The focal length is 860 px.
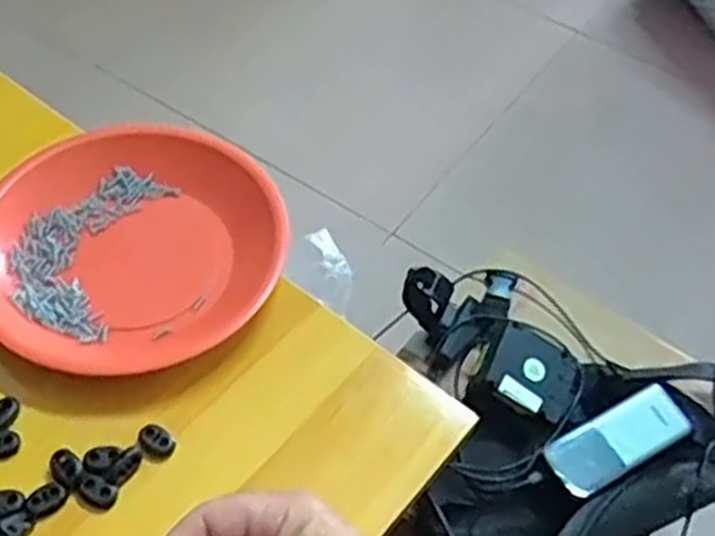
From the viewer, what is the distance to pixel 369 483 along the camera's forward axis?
492mm

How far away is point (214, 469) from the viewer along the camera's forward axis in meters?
0.483

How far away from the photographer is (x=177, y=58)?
2.129 m

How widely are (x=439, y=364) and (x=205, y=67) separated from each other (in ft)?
4.962

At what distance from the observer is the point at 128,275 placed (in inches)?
21.57

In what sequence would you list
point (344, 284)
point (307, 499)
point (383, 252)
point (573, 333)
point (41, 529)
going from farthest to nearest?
point (383, 252), point (344, 284), point (573, 333), point (41, 529), point (307, 499)

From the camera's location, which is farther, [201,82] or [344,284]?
[201,82]

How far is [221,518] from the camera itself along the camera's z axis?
0.392 metres

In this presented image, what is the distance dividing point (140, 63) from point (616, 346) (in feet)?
5.259

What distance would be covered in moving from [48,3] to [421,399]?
184.6cm

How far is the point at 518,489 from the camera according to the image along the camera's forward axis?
2.433 ft

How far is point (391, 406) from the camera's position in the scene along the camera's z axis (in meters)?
0.502

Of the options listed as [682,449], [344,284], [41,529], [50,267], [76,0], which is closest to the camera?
[41,529]

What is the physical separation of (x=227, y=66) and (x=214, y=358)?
1.742 metres

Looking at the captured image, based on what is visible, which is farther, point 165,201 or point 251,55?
point 251,55

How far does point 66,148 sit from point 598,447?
0.499 metres

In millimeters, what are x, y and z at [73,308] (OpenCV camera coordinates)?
(-175, 25, 524)

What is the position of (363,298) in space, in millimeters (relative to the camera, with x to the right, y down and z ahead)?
(7, 38, 1054)

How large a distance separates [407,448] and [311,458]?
55mm

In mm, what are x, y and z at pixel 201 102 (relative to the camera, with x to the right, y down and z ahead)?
(-394, -418, 2160)

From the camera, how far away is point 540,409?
0.783 meters

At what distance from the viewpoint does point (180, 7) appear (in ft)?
6.908
